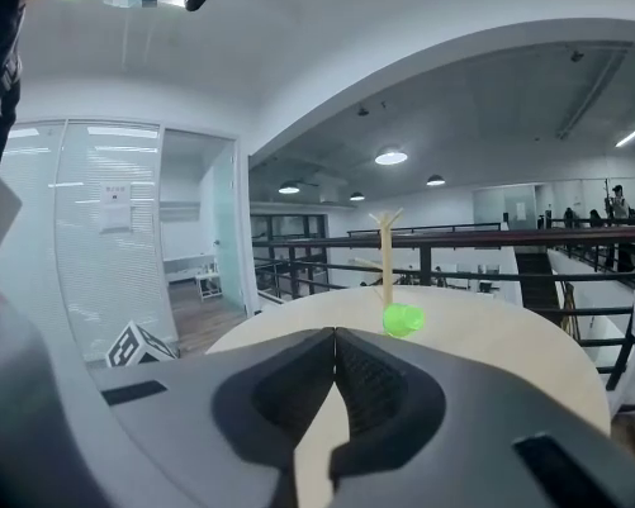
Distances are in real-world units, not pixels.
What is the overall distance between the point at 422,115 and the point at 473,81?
1.119 meters

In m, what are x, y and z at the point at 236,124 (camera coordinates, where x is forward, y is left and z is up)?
(1.956, 1.027, 1.536)

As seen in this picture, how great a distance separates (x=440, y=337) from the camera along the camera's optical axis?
43.4 centimetres

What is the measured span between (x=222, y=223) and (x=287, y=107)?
1.666 meters

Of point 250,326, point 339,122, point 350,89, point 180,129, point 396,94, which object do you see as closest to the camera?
point 250,326

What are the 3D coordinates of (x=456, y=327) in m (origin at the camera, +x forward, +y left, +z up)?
(0.455, -0.395, -0.224)

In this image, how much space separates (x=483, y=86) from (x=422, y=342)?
3815mm

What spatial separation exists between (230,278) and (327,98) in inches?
93.70

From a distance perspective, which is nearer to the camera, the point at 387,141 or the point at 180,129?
the point at 180,129

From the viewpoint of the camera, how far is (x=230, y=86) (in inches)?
70.37

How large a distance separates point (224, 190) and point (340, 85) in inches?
72.38

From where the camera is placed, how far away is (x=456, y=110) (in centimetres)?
235.7

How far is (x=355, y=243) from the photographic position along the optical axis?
4.439 ft

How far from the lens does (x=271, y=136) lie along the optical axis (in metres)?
1.789

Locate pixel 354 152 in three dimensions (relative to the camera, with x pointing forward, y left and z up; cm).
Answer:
(425.8, -87.6, 250.8)

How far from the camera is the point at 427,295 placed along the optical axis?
2.345 ft

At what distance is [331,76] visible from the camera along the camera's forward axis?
113.0 centimetres

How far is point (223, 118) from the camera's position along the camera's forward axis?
1852mm

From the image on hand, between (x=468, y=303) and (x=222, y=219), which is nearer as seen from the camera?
(x=468, y=303)

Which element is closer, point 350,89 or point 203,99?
point 350,89

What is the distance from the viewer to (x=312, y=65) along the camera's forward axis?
1.249 m

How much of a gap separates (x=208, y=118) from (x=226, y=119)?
21.2 centimetres

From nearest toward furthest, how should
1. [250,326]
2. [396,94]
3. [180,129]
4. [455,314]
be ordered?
[455,314]
[250,326]
[180,129]
[396,94]
